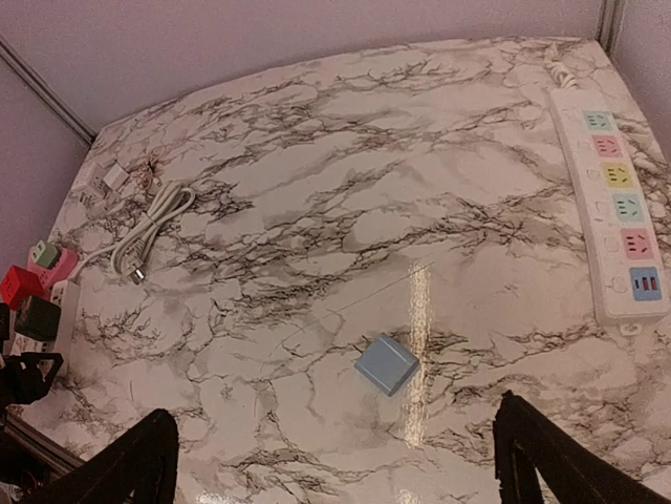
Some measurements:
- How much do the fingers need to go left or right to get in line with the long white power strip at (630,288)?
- right: 11.0 inches
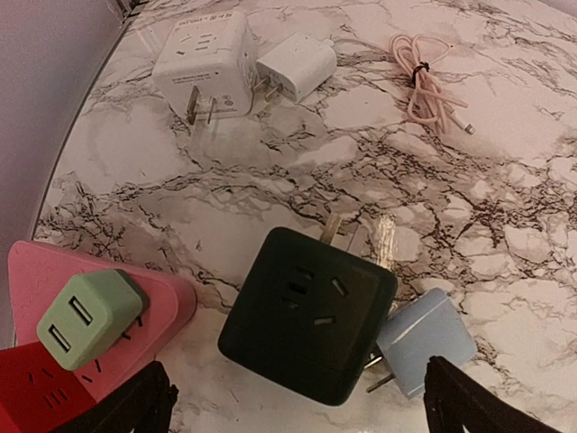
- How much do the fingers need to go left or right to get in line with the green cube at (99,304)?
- left: 3.0 inches
